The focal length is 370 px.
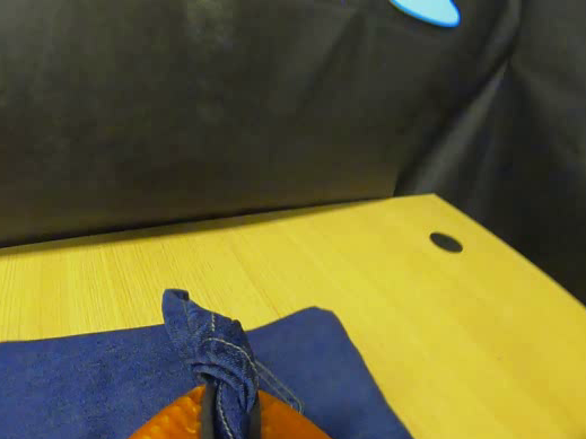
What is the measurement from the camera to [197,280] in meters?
0.335

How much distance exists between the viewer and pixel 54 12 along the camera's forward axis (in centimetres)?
19.7

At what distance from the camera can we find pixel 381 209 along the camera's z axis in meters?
0.551

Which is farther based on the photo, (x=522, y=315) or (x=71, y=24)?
(x=522, y=315)

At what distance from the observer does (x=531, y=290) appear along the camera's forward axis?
40.9 centimetres

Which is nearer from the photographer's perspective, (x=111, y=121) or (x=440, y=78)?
(x=111, y=121)

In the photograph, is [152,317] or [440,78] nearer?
[152,317]

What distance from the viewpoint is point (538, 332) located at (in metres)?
0.331

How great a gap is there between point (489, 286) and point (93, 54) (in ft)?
1.667

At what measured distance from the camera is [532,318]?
0.353m

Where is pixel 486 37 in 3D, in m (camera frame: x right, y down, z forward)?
(0.386, -0.402, 0.544)

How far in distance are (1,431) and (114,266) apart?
224mm

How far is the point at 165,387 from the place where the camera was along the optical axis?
7.26 inches

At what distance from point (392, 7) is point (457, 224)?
0.383m

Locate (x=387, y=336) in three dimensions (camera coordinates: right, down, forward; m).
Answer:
(0.088, 0.117, 0.302)

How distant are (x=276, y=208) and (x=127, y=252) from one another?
0.204 metres

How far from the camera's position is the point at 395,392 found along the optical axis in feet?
0.803

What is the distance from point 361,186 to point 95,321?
412mm

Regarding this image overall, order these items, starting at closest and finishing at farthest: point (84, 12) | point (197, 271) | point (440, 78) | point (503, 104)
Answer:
point (84, 12), point (197, 271), point (440, 78), point (503, 104)

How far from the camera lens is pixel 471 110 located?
2.204 feet

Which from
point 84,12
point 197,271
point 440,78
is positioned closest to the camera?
point 84,12

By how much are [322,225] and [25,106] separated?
37.7 centimetres

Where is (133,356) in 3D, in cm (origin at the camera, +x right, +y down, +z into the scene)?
(-10.1, 10.0, 20.1)
